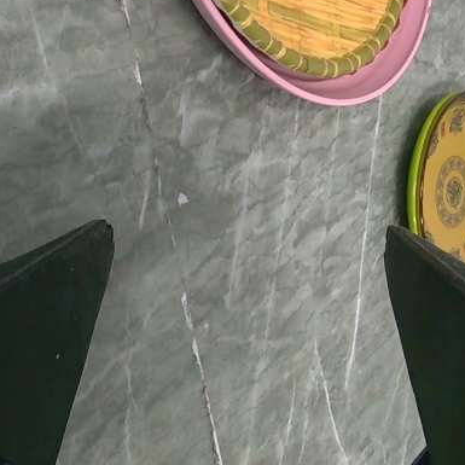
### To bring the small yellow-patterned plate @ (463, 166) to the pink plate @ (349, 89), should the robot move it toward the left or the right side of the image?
Left

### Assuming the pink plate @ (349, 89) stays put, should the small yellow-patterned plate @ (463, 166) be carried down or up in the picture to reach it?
Up

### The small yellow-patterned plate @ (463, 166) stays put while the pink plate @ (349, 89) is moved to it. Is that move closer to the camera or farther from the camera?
Farther

